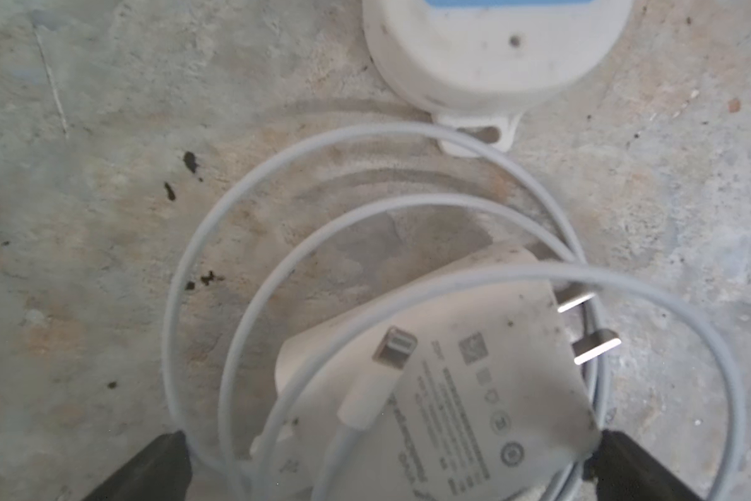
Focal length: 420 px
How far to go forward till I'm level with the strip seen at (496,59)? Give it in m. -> The along-axis distance from the fingertips to the strip seen at (496,59) works out to 0.021 m.
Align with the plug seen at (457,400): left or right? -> For alignment with the plug seen at (457,400), the direction of travel is right.
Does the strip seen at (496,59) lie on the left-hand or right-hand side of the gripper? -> To line up with the strip seen at (496,59), the gripper must shift right.
